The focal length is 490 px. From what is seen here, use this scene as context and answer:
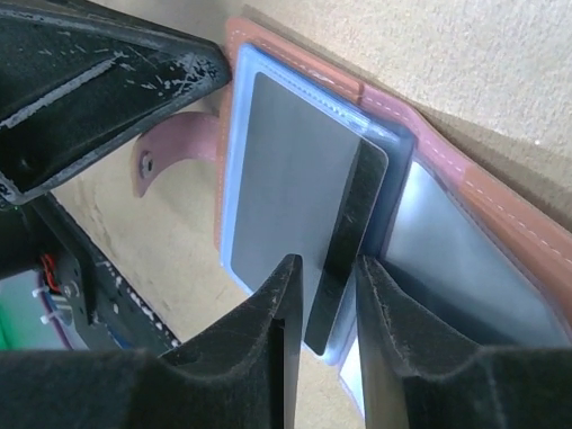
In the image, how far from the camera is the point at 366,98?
0.439ft

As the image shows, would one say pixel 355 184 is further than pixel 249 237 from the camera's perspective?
No

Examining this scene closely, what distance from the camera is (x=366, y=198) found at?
0.134 metres

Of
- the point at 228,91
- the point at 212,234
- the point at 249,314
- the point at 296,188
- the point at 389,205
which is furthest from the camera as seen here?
the point at 212,234

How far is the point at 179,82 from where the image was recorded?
167 mm

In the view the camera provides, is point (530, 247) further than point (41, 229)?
No

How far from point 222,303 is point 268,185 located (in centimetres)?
10.1

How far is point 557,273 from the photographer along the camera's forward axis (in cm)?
10.4

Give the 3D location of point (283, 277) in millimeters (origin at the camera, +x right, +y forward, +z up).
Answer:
(0, 121, -15)

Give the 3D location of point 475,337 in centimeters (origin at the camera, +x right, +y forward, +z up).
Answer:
(4.9, 12.3, -3.2)

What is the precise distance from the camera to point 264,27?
16.0cm

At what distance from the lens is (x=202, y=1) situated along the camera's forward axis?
181 millimetres

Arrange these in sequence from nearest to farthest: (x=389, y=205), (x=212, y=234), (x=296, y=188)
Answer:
(x=389, y=205) → (x=296, y=188) → (x=212, y=234)

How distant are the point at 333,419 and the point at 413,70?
147 mm

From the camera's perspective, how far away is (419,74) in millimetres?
122

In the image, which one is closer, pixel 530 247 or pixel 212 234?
pixel 530 247

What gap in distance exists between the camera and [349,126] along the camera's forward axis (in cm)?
13.2

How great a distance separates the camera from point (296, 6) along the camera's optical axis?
0.480 feet

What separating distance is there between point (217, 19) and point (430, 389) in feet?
0.534

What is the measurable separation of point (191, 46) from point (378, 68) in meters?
0.065

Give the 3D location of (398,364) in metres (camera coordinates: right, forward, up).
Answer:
(0.016, 0.067, -0.021)

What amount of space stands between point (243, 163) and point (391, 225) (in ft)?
0.206

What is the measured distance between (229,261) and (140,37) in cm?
9.1
